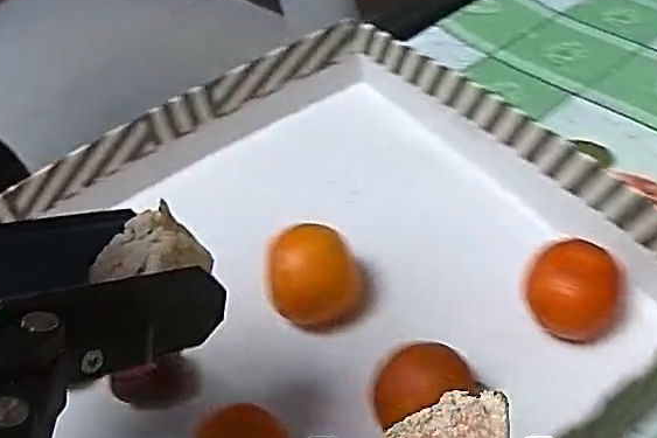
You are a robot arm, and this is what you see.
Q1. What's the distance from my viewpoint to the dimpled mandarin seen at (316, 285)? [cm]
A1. I'd say 23.4 centimetres.

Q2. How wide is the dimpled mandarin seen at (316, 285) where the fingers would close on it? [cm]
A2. About 3.2 centimetres, judging by the image.

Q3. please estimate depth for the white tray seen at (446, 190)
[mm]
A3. I'd estimate 291 millimetres.

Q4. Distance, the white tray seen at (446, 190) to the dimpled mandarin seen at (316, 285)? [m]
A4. approx 0.082 metres

